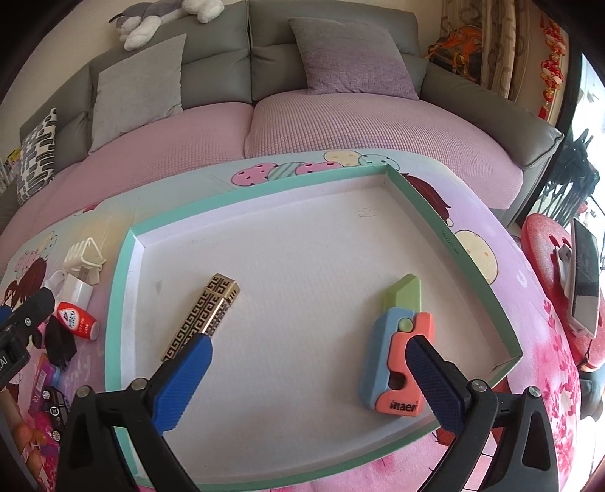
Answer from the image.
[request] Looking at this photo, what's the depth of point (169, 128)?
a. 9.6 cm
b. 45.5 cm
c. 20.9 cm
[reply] b
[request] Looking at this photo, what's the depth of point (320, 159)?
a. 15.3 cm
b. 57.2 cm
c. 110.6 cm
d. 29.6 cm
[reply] d
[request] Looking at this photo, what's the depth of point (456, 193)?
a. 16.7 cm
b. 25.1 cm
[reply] b
